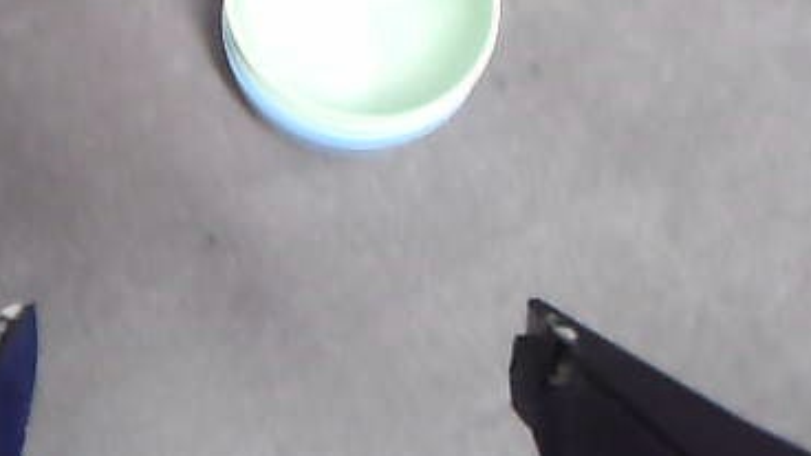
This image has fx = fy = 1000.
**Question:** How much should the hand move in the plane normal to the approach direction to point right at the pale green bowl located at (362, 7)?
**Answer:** It's 4.7 cm to the right and 5.7 cm down in the gripper's frame.

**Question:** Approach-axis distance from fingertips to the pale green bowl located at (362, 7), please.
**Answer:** The pale green bowl located at (362, 7): 43.6 cm.

